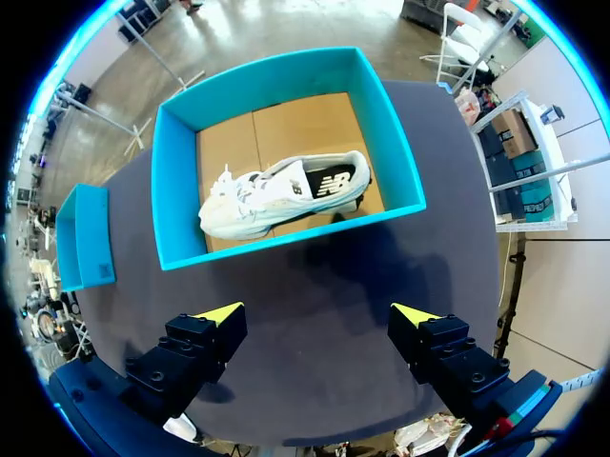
- the shoebox near column 286, row 114 or the white shoe near column 275, row 196 nearer camera: The white shoe
- distance from camera to the spot at column 467, row 226: 14.3 inches
- true distance the white shoe near column 275, row 196 to the shoebox near column 286, row 114: 8.8 inches
